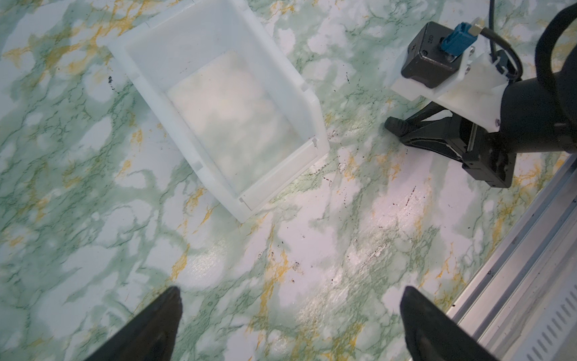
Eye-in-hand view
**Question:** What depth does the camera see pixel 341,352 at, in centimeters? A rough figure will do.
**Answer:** Roughly 26 cm.

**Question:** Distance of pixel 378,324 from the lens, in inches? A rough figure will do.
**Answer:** Around 10 in.

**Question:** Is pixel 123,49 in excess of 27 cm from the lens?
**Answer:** No.

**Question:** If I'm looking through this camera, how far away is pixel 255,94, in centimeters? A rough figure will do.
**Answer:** 27 cm.

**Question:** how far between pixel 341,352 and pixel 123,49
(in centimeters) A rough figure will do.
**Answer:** roughly 35 cm

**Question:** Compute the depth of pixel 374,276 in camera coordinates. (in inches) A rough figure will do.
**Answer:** Pixel 374,276 sits about 11 in away.

